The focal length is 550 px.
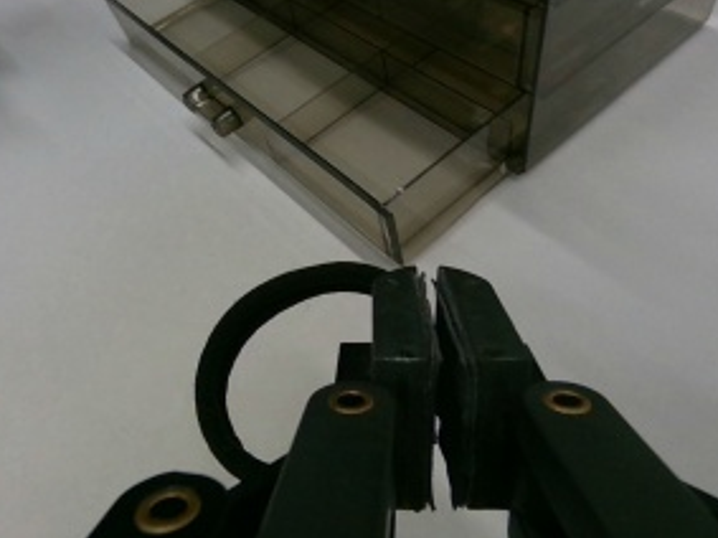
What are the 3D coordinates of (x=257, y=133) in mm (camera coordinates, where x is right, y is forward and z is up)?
(-42, 232, 56)

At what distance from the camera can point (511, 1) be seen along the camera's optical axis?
169 millimetres

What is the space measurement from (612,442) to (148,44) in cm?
29.8

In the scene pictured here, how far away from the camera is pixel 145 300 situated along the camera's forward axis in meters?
0.21

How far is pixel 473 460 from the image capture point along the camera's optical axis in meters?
0.07

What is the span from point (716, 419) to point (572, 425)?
0.12m

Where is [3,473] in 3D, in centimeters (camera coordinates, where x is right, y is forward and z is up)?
(-11.4, 17.9, -6.6)

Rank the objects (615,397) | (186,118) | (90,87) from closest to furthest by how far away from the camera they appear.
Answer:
(615,397), (186,118), (90,87)

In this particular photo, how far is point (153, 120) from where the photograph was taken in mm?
276

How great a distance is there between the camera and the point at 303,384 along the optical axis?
18.1 cm

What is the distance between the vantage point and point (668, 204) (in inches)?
7.91

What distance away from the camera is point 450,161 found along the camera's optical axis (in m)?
0.19

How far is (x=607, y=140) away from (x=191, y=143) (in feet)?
0.61

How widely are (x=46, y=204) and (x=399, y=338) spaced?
0.23 metres

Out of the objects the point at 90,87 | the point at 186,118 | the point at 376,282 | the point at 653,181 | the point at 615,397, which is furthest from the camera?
the point at 90,87

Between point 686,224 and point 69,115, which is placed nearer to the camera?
point 686,224

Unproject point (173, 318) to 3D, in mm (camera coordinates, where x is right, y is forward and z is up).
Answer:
(-68, 204, -18)

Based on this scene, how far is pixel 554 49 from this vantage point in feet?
0.57

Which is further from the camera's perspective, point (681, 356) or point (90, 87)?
point (90, 87)

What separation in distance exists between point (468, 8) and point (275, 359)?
0.14 meters

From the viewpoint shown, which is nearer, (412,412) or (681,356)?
(412,412)

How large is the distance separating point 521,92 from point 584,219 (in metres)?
0.05

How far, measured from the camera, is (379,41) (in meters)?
0.24
